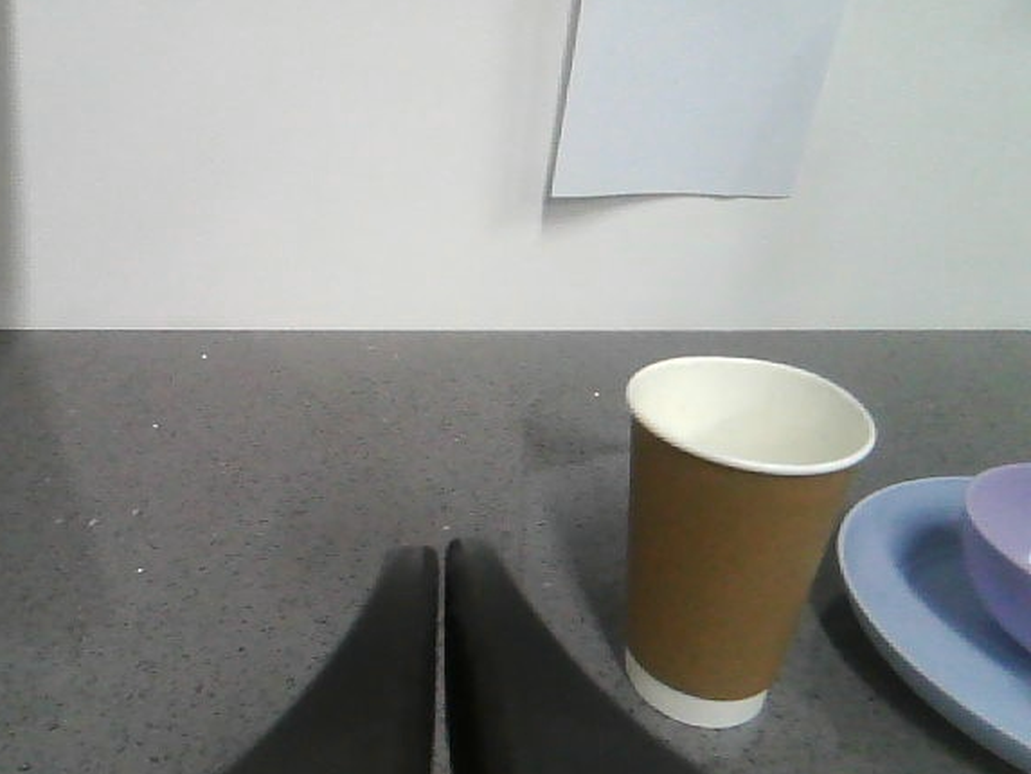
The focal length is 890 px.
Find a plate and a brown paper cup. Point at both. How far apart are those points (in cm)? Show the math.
Plate: at (920, 612), depth ≈ 41.0 cm
Brown paper cup: at (753, 555), depth ≈ 31.2 cm
Difference in the image plane ≈ 12.0 cm
Depth difference = 41.0 − 31.2 = 9.8 cm
Distance = √(difference in the image plane² + depth difference²) = √(12.0² + 9.8²) = 15.5 cm
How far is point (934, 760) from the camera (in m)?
0.35
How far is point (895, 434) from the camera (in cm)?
59.1
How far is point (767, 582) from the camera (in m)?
0.32
